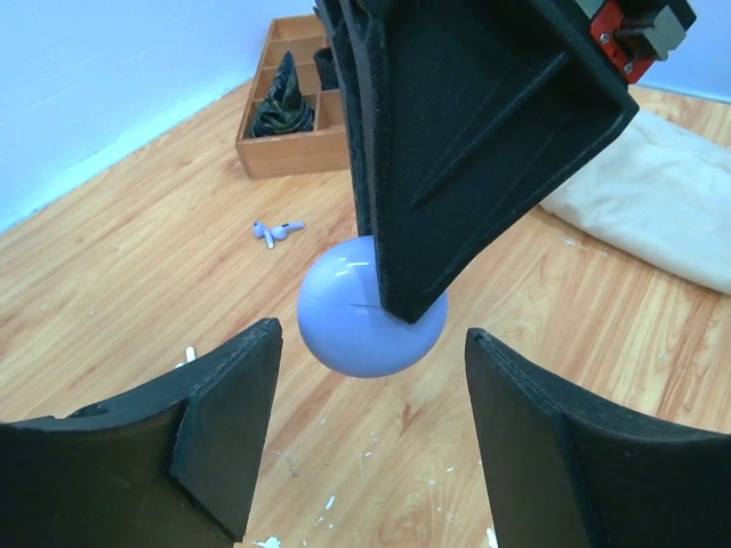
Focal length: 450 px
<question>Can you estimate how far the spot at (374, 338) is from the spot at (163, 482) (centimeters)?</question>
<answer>Approx. 7.5 centimeters</answer>
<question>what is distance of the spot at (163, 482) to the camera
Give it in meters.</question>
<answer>Approx. 0.071 meters</answer>
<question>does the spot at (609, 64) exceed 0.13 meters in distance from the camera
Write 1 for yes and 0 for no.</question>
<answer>0</answer>
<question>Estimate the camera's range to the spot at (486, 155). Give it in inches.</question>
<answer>Approx. 4.4 inches</answer>
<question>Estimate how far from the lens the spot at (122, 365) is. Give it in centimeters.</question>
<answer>Approx. 36.8 centimeters</answer>
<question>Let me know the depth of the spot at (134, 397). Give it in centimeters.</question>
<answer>Approx. 8.3 centimeters</answer>
